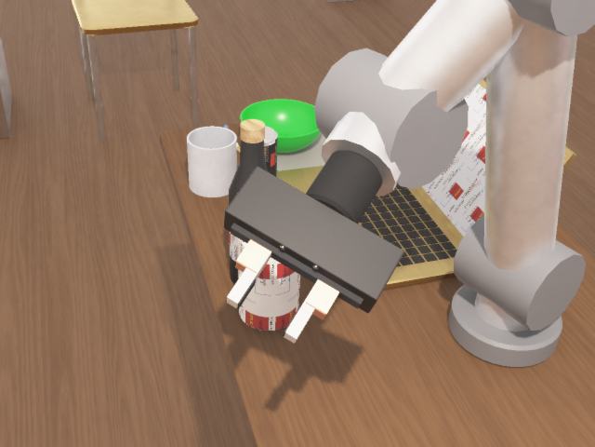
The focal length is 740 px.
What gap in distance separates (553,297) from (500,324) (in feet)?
0.24

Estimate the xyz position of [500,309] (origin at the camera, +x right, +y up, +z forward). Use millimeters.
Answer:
(243, -103, 887)

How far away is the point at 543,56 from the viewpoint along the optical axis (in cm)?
65.2

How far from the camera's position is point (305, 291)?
1.00 metres

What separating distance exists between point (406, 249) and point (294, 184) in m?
0.23

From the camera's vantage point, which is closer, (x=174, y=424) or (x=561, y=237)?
(x=561, y=237)

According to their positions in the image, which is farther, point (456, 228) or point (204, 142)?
point (204, 142)

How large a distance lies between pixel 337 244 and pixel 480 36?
21.8cm

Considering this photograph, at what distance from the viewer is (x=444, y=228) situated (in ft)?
3.65

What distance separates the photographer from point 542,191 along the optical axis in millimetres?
760

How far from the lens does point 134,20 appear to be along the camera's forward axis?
9.156 feet

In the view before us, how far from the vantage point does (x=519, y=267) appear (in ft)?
2.75

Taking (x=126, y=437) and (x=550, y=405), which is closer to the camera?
(x=550, y=405)

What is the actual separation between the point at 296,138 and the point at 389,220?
23.7 cm

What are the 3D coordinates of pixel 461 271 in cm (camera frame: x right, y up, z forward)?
(20.0, -5.8, 90.2)

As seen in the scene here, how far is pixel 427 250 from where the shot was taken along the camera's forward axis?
3.486 ft

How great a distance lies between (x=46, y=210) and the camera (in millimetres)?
2532

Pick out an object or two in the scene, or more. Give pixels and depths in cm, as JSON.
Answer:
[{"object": "bowl", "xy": [286, 122], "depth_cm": 137.4}, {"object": "mug", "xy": [211, 163], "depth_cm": 115.0}]
